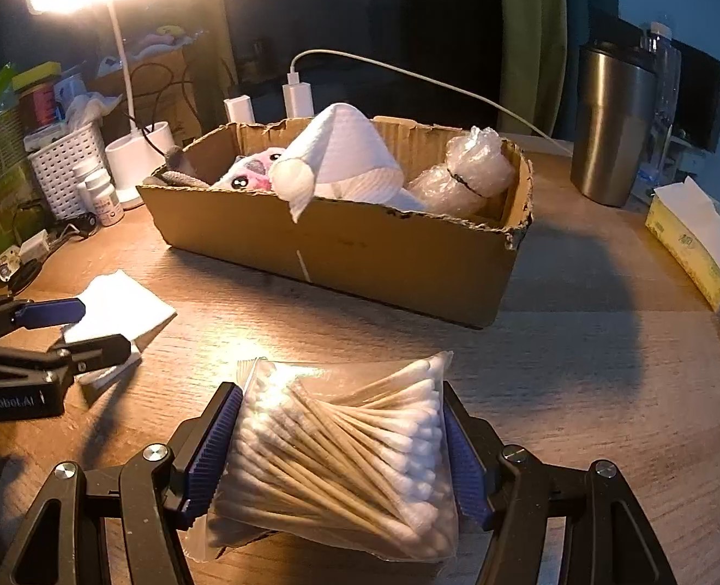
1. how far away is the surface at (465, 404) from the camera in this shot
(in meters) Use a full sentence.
Seen from the camera, the surface at (465, 404) lies at a depth of 0.146 m.
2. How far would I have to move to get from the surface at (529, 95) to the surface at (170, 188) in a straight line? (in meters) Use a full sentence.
Measured point to point, the surface at (529, 95) and the surface at (170, 188) are 0.875 m apart.
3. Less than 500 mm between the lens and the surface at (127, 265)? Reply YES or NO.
YES.
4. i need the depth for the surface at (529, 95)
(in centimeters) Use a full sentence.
The surface at (529, 95) appears at a camera distance of 68.0 cm.
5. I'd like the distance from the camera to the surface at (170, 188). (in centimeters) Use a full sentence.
The surface at (170, 188) has a depth from the camera of 18.3 cm.
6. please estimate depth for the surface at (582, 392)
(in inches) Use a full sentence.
The camera is separated from the surface at (582, 392) by 5.6 in.
